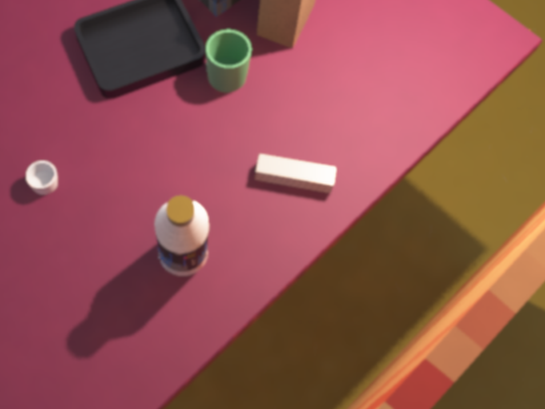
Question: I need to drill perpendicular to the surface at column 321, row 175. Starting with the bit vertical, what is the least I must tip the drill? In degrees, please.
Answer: ~1 deg

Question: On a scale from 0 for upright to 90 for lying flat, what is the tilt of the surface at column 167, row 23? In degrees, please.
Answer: ~90 deg

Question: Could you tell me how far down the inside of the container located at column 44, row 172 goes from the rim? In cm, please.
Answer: ~2 centimeters

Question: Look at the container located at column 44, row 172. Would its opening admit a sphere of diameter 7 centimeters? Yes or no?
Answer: No

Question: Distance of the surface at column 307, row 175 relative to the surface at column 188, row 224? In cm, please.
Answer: ~20 centimeters

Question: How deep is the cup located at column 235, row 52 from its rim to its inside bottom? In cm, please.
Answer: ~6 centimeters

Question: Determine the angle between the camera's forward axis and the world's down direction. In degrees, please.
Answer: ~23 deg

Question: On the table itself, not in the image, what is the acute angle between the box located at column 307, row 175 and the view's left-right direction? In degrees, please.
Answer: ~9 deg

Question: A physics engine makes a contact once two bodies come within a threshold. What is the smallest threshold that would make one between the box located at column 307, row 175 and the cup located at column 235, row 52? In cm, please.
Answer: ~10 centimeters

